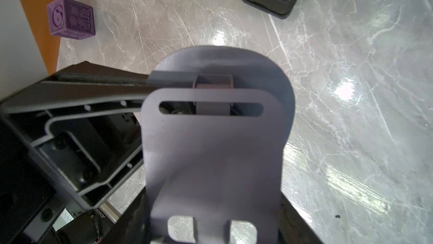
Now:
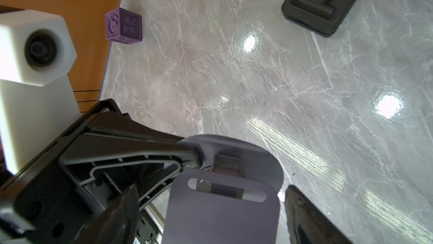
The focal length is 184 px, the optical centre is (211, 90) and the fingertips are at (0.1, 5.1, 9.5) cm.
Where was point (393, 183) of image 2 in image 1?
[349, 154]
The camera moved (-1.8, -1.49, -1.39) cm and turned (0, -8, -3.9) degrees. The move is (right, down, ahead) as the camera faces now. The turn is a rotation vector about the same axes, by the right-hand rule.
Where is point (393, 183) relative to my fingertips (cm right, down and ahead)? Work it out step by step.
In image 1: (349, 154)
Lens distortion: small, but non-square pixels can throw off triangulation
Depth ≈ 20.6 cm
Right of the camera ≈ 20.4 cm
Down from the camera ≈ 9.8 cm
Offset = (right, down, depth) - fingertips = (20.4, 9.8, 20.6) - (0.1, 5.1, 9.5) = (20.3, 4.7, 11.1) cm
Between the fingers? no
